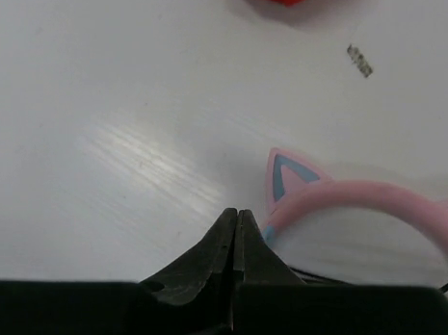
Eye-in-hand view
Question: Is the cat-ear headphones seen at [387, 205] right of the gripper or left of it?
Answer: Right, no doubt.

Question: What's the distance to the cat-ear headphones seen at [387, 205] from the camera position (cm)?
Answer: Estimated at 28cm.

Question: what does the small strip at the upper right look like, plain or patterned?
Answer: It's patterned, with mottled dark and light patches.

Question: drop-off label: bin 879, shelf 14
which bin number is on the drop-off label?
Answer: The drop-off label says bin 879.

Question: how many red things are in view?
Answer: There is one red thing in view.

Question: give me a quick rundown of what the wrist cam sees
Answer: A mostly bare white surface with a pink curved band with a pointed cat-style ear on the right. Something red is cut off at the top edge, and a small dark patterned strip sits at the upper right. The black gripper is at the bottom of the view.

